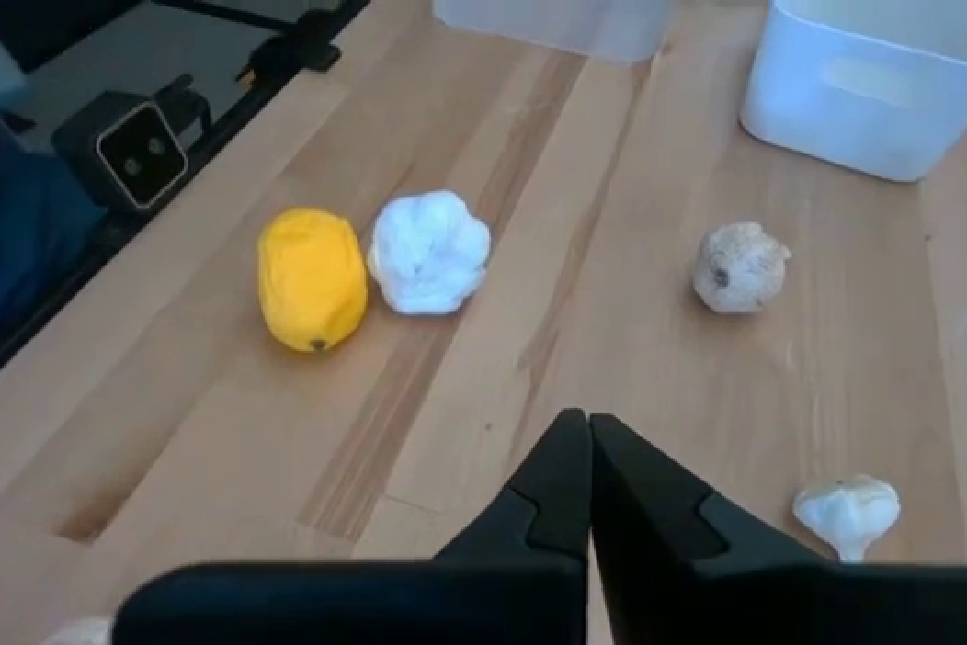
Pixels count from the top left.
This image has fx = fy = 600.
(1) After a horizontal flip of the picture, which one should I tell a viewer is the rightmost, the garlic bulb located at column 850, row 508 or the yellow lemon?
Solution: The yellow lemon.
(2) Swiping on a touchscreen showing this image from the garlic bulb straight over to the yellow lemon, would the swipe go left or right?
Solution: Left.
